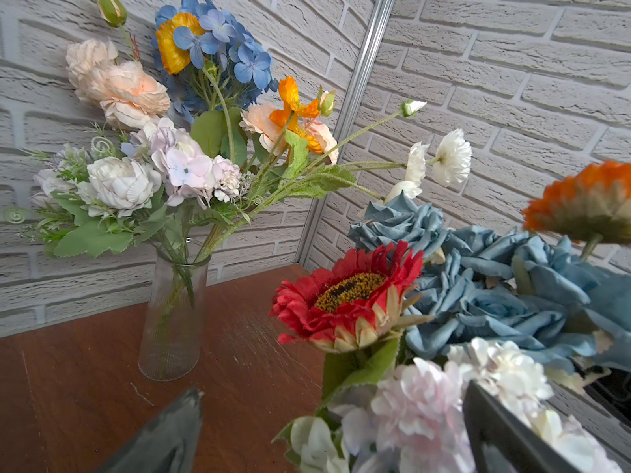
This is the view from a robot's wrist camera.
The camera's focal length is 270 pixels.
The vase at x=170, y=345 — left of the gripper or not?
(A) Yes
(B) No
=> A
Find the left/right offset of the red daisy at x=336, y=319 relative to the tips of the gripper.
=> 0.3 centimetres to the right.
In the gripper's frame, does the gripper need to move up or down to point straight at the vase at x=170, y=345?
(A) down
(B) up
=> A
